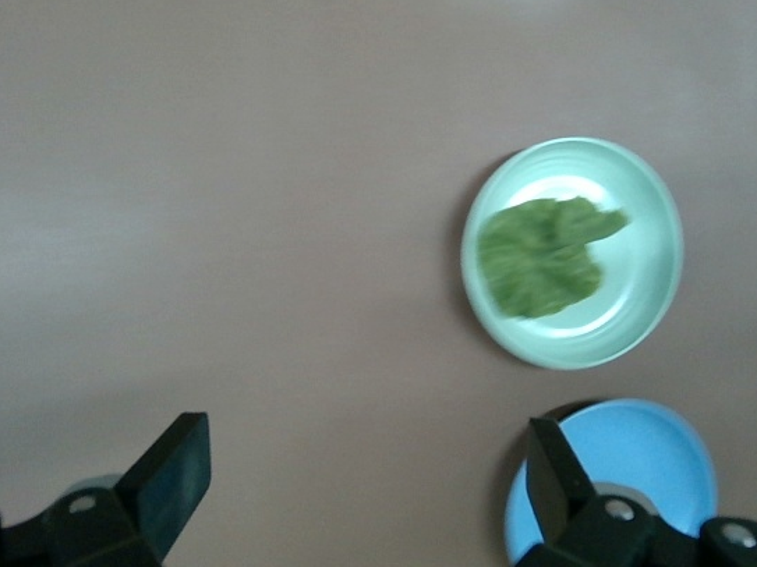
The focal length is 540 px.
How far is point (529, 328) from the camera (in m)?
0.470
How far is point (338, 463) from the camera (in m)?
0.446
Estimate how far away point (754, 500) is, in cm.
52.4
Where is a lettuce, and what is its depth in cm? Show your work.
Position in the image: (545, 257)
Edges: (539, 199), (573, 302)
Span in the image = √((573 - 539)² + (302 - 199)²) = 108 px
Physical span ≈ 9.7 cm
Depth = focal length × physical span / span in the image = 540 × 9.7 / 108 = 48.5 cm
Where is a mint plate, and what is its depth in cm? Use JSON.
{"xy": [650, 301], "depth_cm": 48.9}
